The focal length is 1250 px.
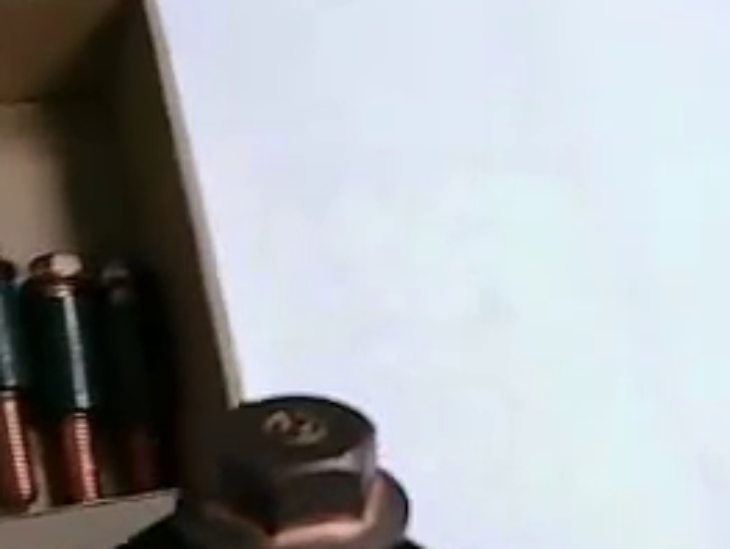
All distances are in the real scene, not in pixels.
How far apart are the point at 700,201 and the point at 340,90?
0.138 metres

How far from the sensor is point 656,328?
0.428 metres

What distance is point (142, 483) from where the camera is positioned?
35.2cm

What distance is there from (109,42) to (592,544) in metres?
0.219

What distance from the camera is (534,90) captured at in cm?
47.5

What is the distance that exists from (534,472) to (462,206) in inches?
3.99

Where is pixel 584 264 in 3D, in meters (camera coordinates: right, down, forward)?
(0.076, -0.003, 0.436)

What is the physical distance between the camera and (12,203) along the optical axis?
0.398 m

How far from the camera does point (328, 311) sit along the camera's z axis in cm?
40.2

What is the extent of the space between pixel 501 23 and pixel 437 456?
0.189 meters

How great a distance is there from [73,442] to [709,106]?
27.9cm

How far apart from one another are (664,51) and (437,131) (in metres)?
0.109

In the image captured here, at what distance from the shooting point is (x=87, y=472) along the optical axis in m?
0.347

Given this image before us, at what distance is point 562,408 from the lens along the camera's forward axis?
15.84 inches

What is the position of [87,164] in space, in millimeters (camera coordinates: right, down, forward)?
(-91, -36, 413)

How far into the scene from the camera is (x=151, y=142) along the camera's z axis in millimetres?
390

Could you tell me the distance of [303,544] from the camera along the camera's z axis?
11.9cm

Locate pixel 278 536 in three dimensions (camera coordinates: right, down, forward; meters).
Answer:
(-0.008, 0.025, 0.119)
